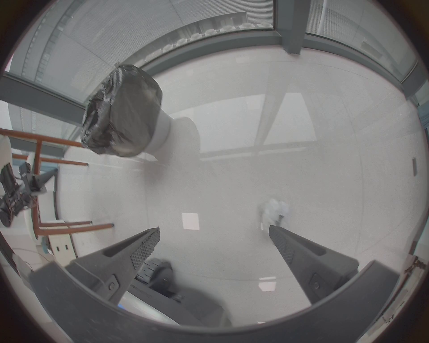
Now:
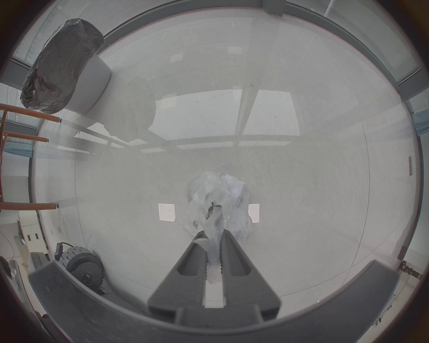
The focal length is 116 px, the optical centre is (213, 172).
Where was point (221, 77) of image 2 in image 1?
[272, 143]
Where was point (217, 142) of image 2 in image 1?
[273, 187]
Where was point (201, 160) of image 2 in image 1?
[265, 197]
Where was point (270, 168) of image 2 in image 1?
[300, 199]
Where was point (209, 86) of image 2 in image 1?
[265, 150]
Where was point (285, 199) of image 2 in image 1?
[308, 215]
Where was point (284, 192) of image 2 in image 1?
[307, 211]
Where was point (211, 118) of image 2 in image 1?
[269, 173]
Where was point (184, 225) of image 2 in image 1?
[255, 232]
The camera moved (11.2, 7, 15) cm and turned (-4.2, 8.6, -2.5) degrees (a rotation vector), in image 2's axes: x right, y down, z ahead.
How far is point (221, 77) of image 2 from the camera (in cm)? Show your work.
Match in image 1: (272, 143)
Lens distortion: too large to triangulate
Estimated depth ≈ 17.1 cm
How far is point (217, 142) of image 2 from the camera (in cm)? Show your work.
Match in image 1: (273, 187)
Lens distortion: too large to triangulate
Estimated depth ≈ 16.8 cm
